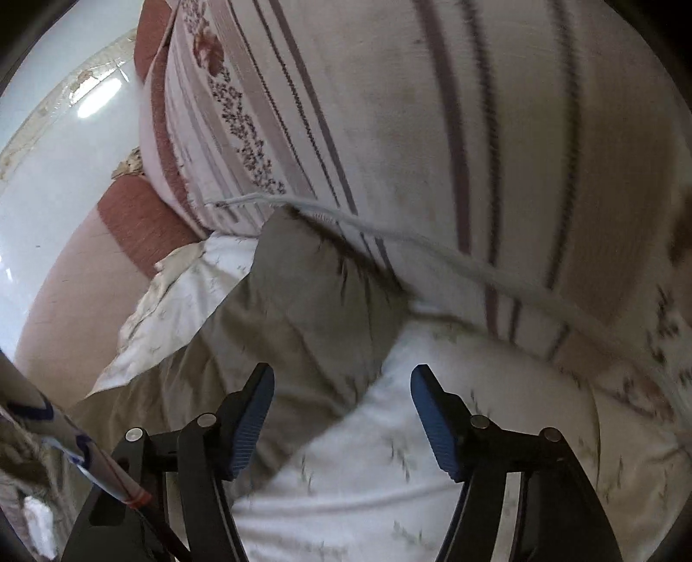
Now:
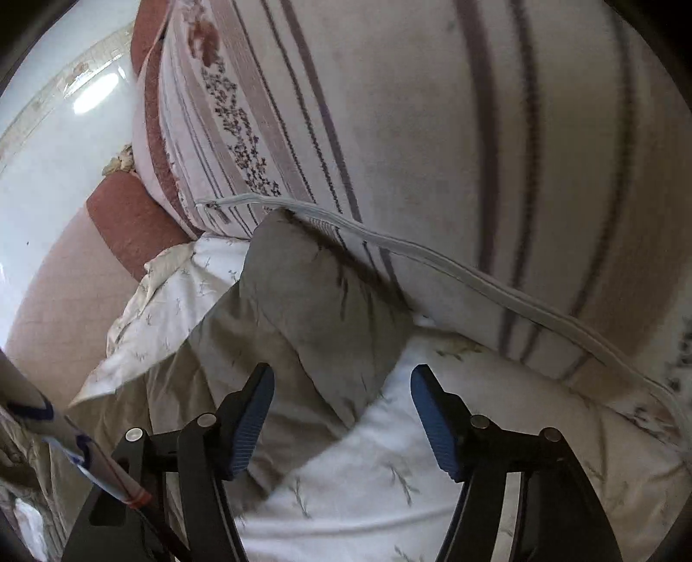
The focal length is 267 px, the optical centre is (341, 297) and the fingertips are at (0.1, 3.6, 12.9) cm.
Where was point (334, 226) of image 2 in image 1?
[334, 220]
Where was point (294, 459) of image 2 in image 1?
[300, 438]
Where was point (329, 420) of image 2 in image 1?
[332, 400]
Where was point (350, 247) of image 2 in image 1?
[350, 239]
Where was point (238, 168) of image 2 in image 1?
[246, 169]
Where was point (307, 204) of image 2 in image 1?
[309, 200]
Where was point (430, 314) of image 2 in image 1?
[424, 298]
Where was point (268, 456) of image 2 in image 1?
[276, 434]
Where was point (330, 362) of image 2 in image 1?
[333, 344]
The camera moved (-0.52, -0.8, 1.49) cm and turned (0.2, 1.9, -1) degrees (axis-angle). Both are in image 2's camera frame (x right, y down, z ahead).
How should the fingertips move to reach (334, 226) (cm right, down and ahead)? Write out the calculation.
Same point in image 1: (334, 220)
Lens distortion: small
With the camera's turn undone = (334, 220) rotated by (-0.2, -1.9, 1) degrees = (326, 221)
Parallax in x = 326 − 334 = -8 px, too small to triangulate
Depth by eye ≈ 15.6 cm
Right of the camera = (x − centre x) × depth ÷ focal length = (334 − 341) × 15.6 ÷ 267 = -0.4 cm
Down from the camera = (y − centre y) × depth ÷ focal length = (226 − 297) × 15.6 ÷ 267 = -4.1 cm
From the fingertips = (right, down, depth) − fingertips = (-0.4, -4.1, 15.6) − (0.1, 3.6, 12.9) = (-0.5, -7.7, 2.7) cm
Between the fingers? no
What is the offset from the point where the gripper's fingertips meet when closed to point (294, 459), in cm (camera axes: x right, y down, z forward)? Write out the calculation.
Same point in image 1: (300, 438)
Lens distortion: too large to triangulate
Depth by eye ≈ 13.9 cm
Right of the camera ≈ -2.8 cm
Down from the camera ≈ 9.9 cm
From the fingertips = (right, down, depth) − fingertips = (-2.8, 9.9, 13.9) − (0.1, 3.6, 12.9) = (-2.9, 6.3, 1.0) cm
Between the fingers? no
